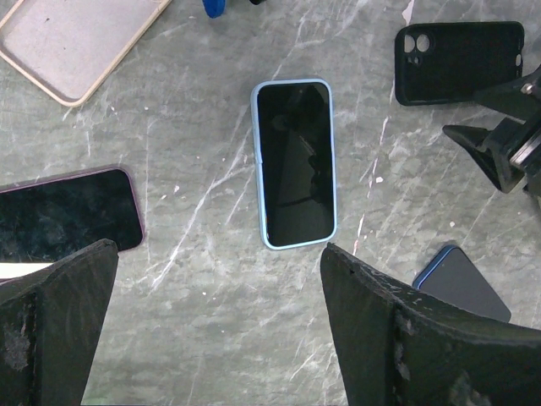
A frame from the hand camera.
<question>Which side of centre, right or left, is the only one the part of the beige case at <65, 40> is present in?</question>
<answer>left</answer>
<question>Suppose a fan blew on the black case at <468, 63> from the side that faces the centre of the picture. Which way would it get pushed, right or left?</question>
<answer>right</answer>
